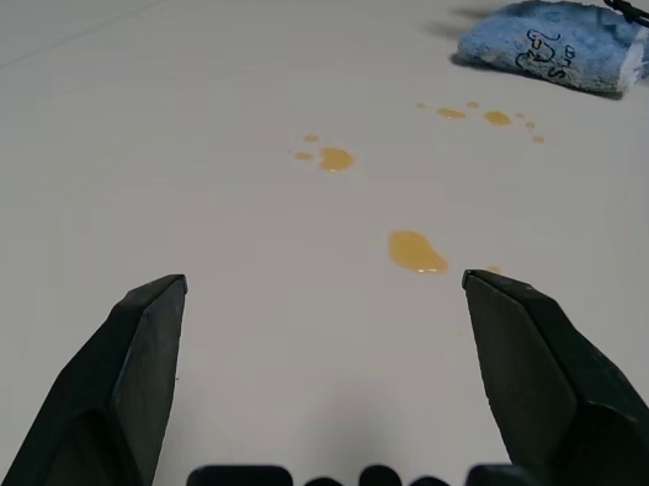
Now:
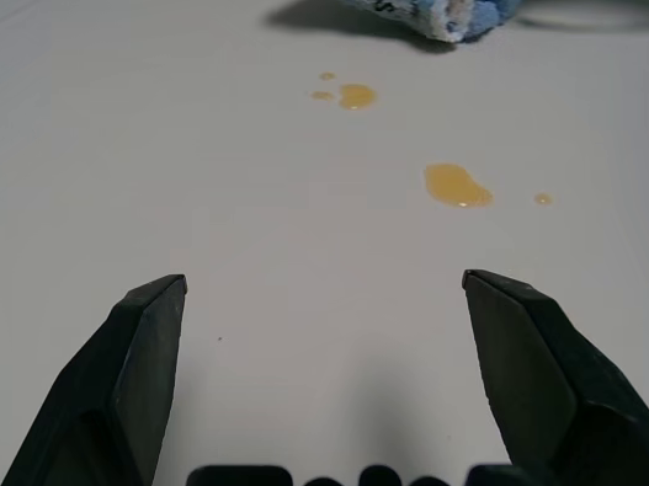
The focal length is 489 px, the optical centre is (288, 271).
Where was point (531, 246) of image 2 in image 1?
hidden
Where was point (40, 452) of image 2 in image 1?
on the gripper
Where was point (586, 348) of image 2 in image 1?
on the gripper
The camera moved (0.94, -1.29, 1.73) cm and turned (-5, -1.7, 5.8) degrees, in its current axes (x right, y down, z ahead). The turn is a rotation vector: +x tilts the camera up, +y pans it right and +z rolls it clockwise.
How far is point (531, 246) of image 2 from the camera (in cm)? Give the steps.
Match in image 1: hidden, so can't triangulate
Estimated depth ≈ 23.3 cm
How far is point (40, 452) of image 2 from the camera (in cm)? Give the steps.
Match in image 1: it moves with the camera, so can't triangulate
Estimated depth ≈ 7.0 cm
